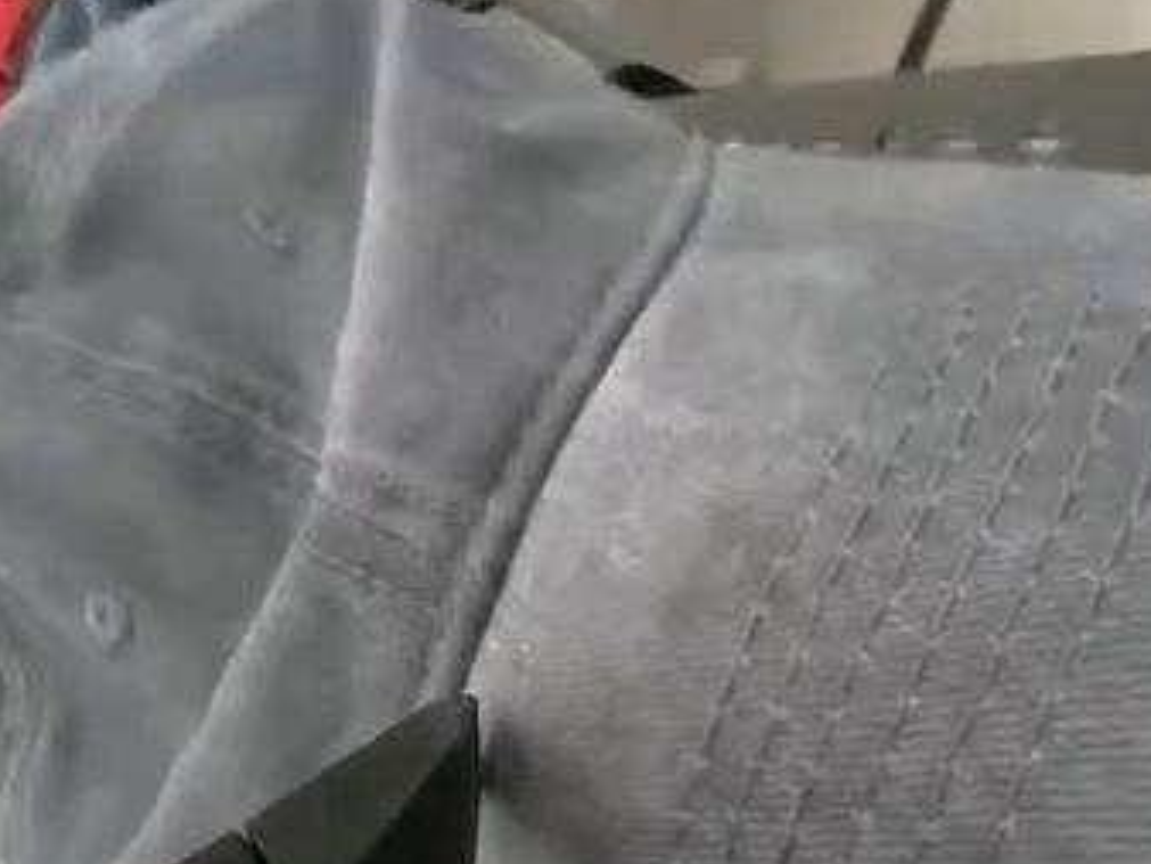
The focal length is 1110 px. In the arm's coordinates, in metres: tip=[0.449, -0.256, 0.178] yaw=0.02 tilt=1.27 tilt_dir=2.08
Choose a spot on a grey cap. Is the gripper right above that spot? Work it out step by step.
Grey cap: pixel (630, 541)
Spot straight below the gripper: (706, 733)
Gap right in the picture ≈ 0.009 m, ignoring height (the point only appears left of the landing spot because of the viewpoint)
Gap up in the picture ≈ 0.011 m
Picture right, in the arm's axes = (cos(yaw), sin(yaw)) = (cos(0.02), sin(0.02)) = (1.000, 0.020)
Picture up, in the arm's axes = (-sin(yaw), cos(yaw)) = (-0.020, 1.000)
Move = gap right × picture right + gap up × picture up = 0.009 × (1.000, 0.020) + 0.011 × (-0.020, 1.000) = (0.009, 0.011) m
Target = tip + move = (0.449, -0.256) + (0.009, 0.011) = (0.458, -0.245) m
Length of the move = √(0.009² + 0.011²) = 0.014 m
Lined up (within 0.02 m)? 0.014 < 0.02, so yes
